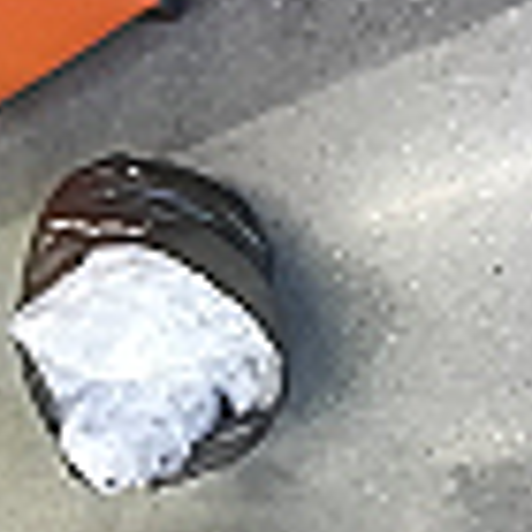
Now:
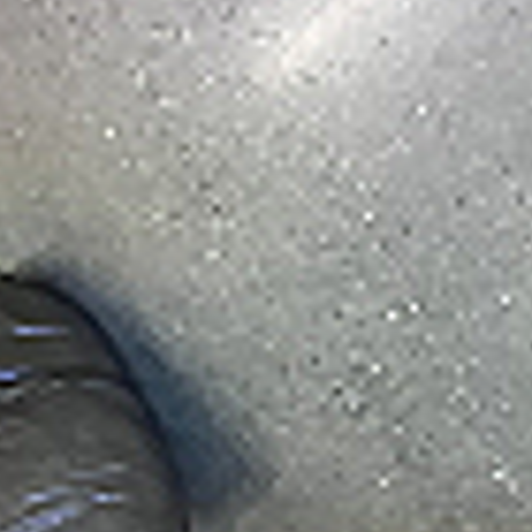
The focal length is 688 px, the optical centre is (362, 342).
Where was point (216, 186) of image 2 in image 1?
[402, 313]
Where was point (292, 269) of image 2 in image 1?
[437, 385]
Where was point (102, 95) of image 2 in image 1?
[343, 229]
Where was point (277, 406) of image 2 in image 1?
[386, 477]
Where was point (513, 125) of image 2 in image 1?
out of view
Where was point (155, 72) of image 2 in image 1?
[389, 229]
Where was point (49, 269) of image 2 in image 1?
hidden
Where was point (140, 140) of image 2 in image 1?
[358, 266]
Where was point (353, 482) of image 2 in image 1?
out of view
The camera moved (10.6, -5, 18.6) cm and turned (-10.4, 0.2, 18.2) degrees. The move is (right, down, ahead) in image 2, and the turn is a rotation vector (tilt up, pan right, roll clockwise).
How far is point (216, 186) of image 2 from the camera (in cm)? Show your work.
Match in image 1: (402, 313)
Lens distortion: small
With the camera's turn undone = (402, 313) rotated by (10.4, -0.2, -18.2) degrees = (369, 177)
Disparity in x = 369 − 216 = 153 px
Pixels from centre = 369 − 362 = 7 px
Depth = (focal length × move right − pixels from centre × move ahead) ÷ disparity = (688 × 10.6 − 7 × 18.6) ÷ 153 = (7292.8 − 130.2) ÷ 153 = 7162.6 ÷ 153 = 46.8 cm
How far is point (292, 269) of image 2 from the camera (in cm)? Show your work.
Match in image 1: (437, 385)
Lens distortion: small
With the camera's turn undone = (437, 385) rotated by (10.4, -0.2, -18.2) degrees = (425, 236)
Disparity in x = 425 − 292 = 133 px
Pixels from centre = 425 − 362 = 63 px
Depth = (focal length × move right − pixels from centre × move ahead) ÷ disparity = (688 × 10.6 − 63 × 18.6) ÷ 133 = (7292.8 − 1171.8) ÷ 133 = 6121 ÷ 133 = 46.0 cm
